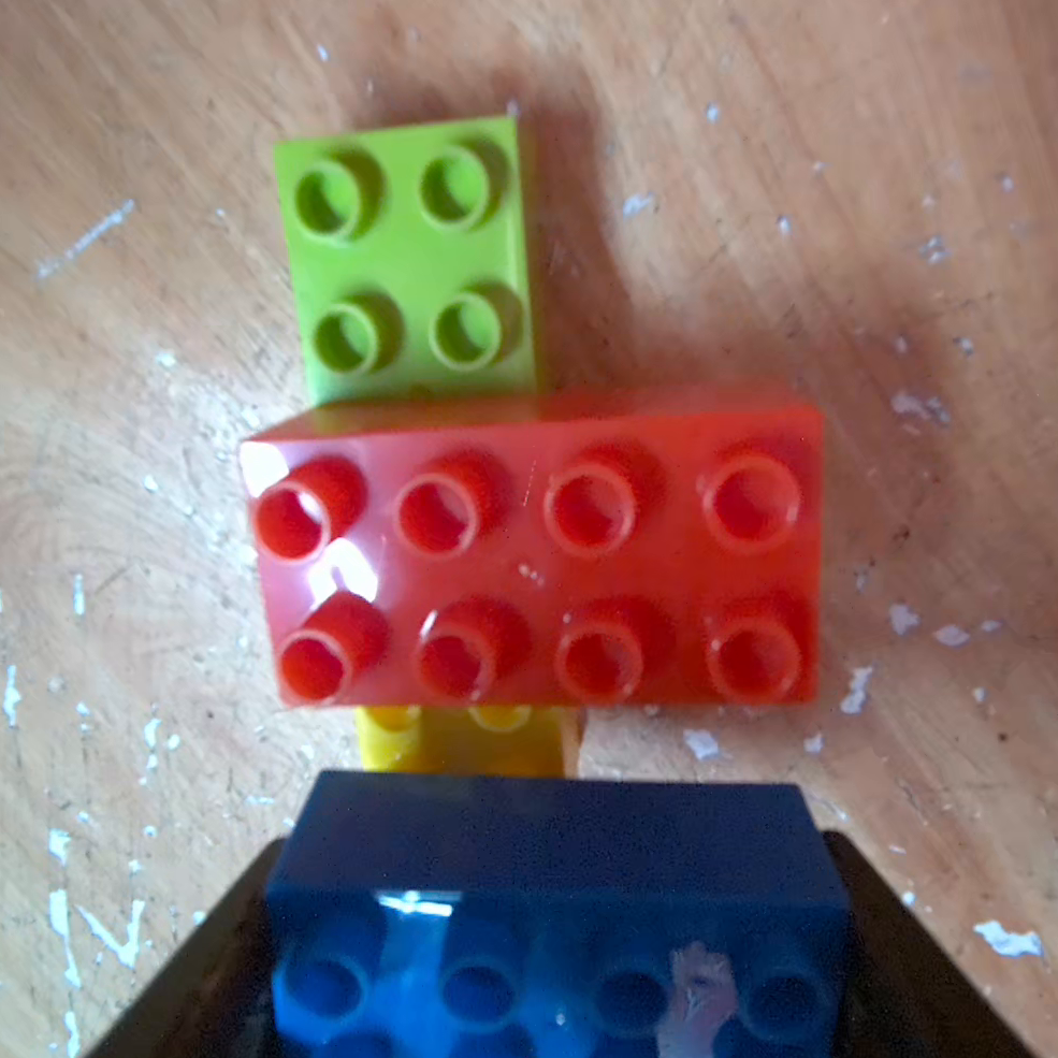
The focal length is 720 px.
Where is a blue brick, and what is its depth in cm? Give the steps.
Location: (519, 933)
Endpoints: (276, 947), (844, 947)
Size in the image = 844 - 276 = 568 px
Physical size: about 5.6 cm
Distance = focal length * physical size / size in the image = 720 * 5.6 / 568 = 7.1 cm
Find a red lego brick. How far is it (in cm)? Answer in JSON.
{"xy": [519, 549], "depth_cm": 8.0}
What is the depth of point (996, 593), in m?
0.115
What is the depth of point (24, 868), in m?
0.149
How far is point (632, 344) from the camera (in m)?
0.112
